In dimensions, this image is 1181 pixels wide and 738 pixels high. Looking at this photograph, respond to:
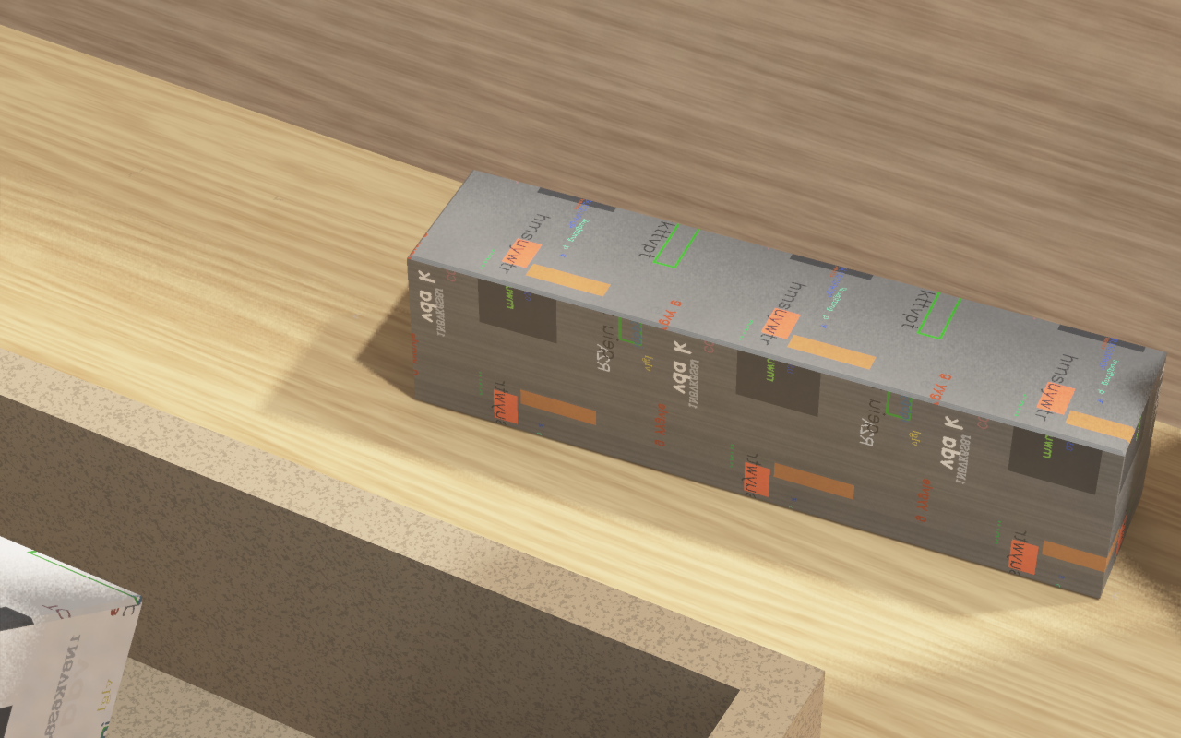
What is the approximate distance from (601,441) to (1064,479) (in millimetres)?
120

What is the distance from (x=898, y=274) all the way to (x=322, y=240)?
0.19 meters

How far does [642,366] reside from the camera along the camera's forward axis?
26.60 inches

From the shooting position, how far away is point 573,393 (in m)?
0.69

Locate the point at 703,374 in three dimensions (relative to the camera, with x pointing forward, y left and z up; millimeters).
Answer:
(669, -27, -1)

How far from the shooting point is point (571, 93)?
884mm

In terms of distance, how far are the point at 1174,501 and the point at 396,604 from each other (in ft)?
0.70

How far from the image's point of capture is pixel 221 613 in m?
0.62

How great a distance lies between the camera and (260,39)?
94.0 cm

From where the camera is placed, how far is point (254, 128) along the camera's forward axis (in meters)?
0.80

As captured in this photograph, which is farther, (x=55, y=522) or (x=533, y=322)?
(x=533, y=322)

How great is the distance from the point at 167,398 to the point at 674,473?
13.3 centimetres

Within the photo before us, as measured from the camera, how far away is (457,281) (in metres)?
0.68

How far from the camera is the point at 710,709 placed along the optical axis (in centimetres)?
55.2

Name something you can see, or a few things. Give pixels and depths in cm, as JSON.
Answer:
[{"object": "box", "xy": [786, 378], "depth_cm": 65.9}]

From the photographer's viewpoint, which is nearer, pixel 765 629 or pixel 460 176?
pixel 765 629

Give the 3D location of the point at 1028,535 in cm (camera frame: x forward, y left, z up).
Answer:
(65.9, -10.3, -3.9)

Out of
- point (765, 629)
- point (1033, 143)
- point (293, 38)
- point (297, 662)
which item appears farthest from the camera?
point (293, 38)
